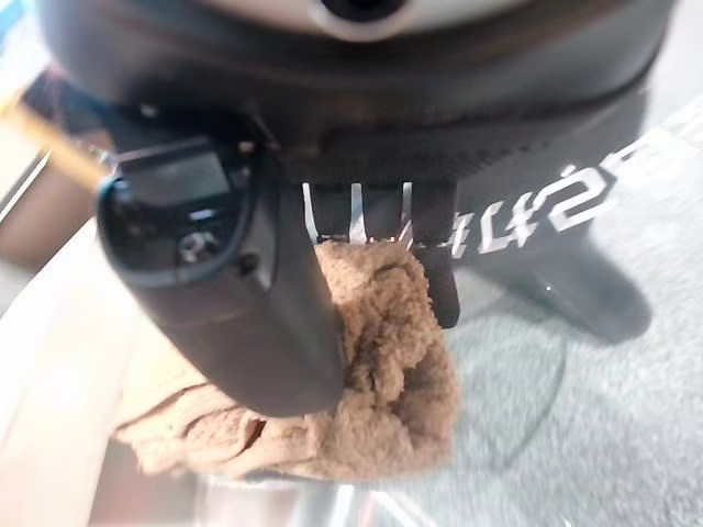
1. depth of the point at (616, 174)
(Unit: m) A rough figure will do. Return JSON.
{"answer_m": 0.15}
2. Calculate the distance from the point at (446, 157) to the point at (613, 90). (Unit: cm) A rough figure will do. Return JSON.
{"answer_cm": 3}
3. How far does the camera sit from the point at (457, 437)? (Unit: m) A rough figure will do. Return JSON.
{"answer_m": 0.14}
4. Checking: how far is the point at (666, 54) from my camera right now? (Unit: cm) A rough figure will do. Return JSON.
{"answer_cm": 15}
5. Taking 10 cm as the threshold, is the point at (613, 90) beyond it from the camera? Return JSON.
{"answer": false}
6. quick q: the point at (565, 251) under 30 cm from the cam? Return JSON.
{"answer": true}
